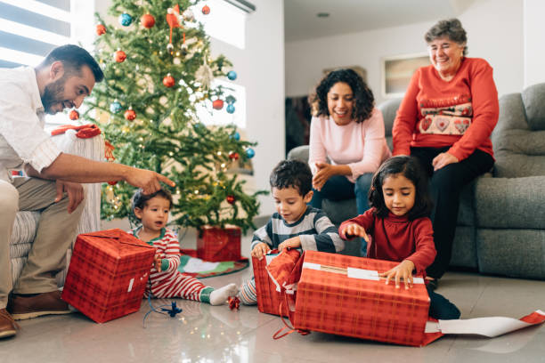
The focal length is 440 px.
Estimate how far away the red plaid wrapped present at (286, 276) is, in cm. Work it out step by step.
Endpoints: (285, 250), (285, 317)
Real size ≈ 23.3 cm
Size in the image = 317 − 250 = 67 px
Distance = focal length × real size ÷ size in the image = 440 × 23.3 ÷ 67 = 153.0 cm
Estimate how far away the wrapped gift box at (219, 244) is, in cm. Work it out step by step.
Endpoints: (196, 244), (241, 244)
Real size ≈ 26.7 cm
Size in the image = 241 − 196 = 45 px
Distance = focal length × real size ÷ size in the image = 440 × 26.7 ÷ 45 = 261.1 cm
